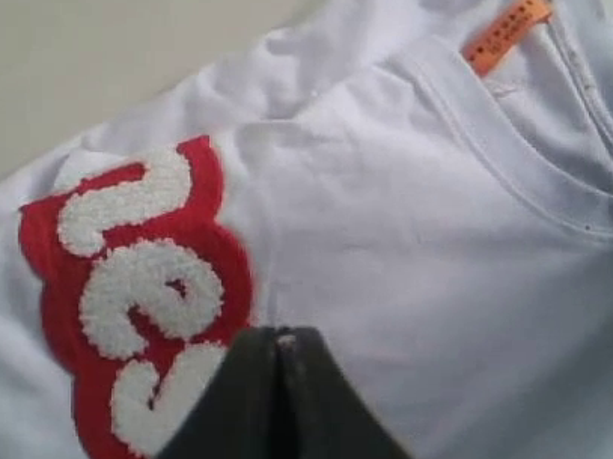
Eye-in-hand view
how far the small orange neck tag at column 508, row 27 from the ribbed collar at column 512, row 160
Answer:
0.057 m
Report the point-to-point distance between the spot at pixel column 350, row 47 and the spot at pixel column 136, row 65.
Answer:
0.091 m
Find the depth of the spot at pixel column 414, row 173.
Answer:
0.283 m
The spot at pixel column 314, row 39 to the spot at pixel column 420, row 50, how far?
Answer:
0.044 m
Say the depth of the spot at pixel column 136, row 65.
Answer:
0.309 m
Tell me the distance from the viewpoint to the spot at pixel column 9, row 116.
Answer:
0.294 m
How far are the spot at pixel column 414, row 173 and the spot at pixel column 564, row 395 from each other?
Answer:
0.099 m
